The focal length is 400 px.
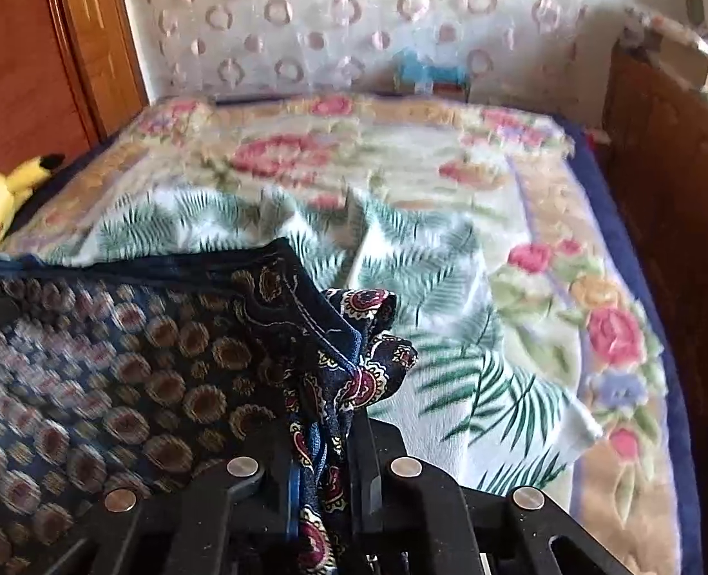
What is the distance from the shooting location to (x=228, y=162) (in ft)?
2.930

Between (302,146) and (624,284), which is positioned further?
(302,146)

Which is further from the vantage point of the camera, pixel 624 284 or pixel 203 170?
pixel 203 170

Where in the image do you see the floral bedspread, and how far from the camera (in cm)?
(582, 315), 52.8 cm

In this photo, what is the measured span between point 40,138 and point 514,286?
4.232 feet

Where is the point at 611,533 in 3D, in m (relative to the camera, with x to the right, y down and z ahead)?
(0.288, 0.264, 0.302)

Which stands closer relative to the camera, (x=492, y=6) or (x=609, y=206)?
(x=609, y=206)

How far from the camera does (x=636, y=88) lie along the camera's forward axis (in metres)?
1.121

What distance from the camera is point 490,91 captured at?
1608 millimetres

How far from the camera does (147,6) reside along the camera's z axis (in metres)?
1.486

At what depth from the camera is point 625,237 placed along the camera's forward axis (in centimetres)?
70.4

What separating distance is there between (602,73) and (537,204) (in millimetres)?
1311

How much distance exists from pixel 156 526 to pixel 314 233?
0.575 metres

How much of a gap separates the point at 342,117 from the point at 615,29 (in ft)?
4.644

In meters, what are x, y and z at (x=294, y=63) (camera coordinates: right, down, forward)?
(-0.273, -1.091, 1.696)

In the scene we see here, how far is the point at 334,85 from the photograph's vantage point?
1756mm

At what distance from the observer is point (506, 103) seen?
1.626 meters

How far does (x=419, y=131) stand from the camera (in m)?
1.001
